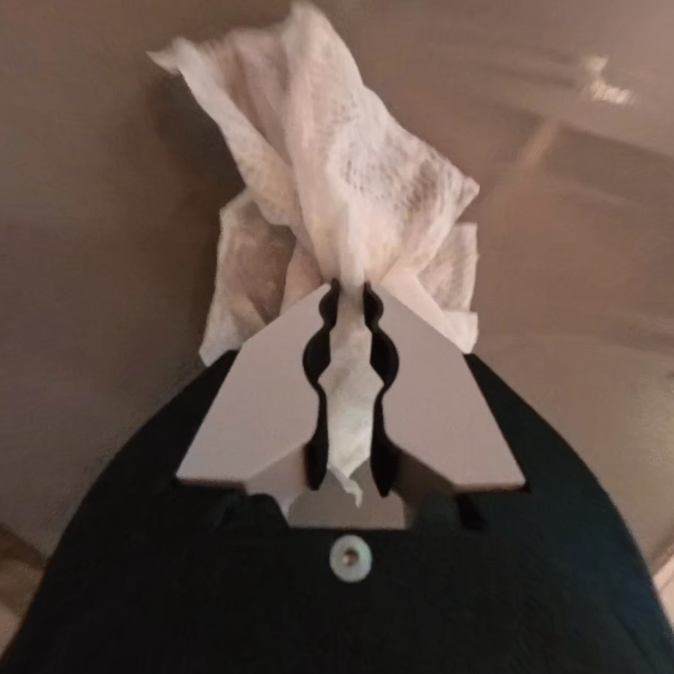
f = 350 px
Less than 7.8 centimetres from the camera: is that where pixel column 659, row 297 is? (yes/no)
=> no
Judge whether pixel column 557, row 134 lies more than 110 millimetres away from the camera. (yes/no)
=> yes
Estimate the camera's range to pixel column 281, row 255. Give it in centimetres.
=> about 15.5 centimetres
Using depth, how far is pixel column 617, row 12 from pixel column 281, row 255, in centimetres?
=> about 18.1 centimetres
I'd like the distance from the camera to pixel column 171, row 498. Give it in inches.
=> about 2.5 inches
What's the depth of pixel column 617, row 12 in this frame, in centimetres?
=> about 13.9 centimetres
